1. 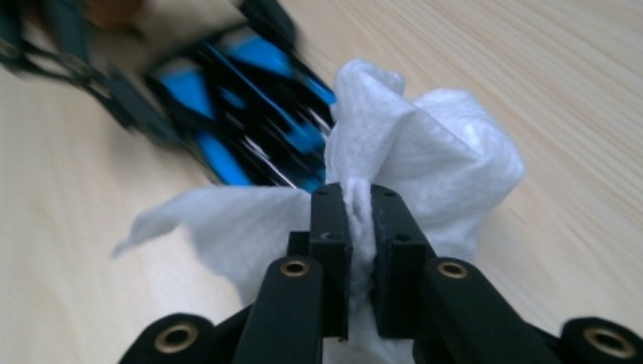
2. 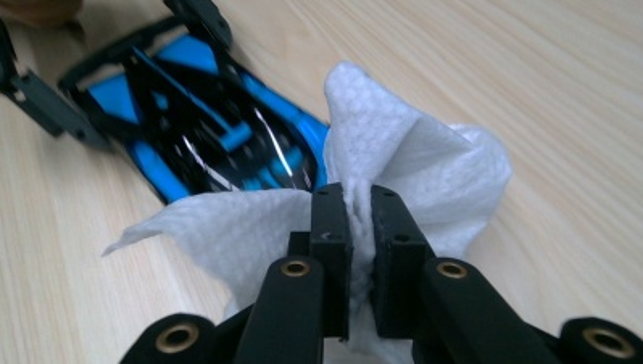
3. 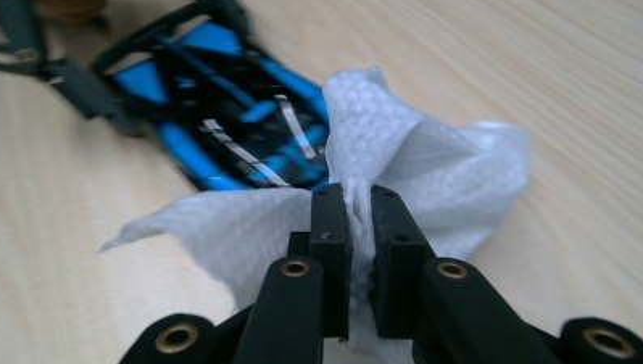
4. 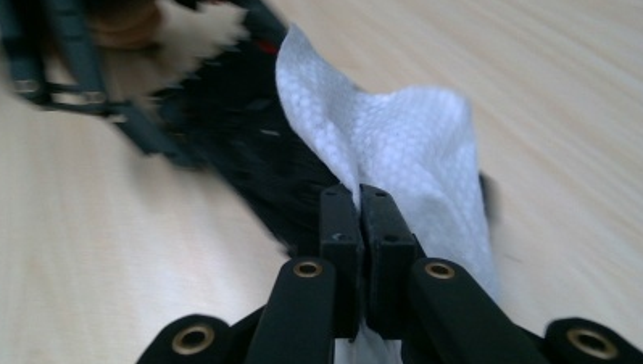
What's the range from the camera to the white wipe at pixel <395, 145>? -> In this image, the depth of the white wipe at pixel <395, 145> is roughly 10.7 cm.
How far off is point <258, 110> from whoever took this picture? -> The distance from the camera to point <258, 110> is 13.9 cm.
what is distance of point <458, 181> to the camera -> Measured from the camera, point <458, 181> is 11.3 cm away.
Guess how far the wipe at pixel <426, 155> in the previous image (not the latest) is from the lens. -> Seen from the camera, the wipe at pixel <426, 155> in the previous image (not the latest) lies at a depth of 10.4 cm.
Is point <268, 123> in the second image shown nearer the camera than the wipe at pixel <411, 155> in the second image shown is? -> No.
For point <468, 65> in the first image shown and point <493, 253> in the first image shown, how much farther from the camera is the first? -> From the viewpoint, point <468, 65> in the first image shown is farther than point <493, 253> in the first image shown by approximately 6.3 cm.
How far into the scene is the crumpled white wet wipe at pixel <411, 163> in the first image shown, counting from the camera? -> From the lens, the crumpled white wet wipe at pixel <411, 163> in the first image shown is about 10.4 cm away.
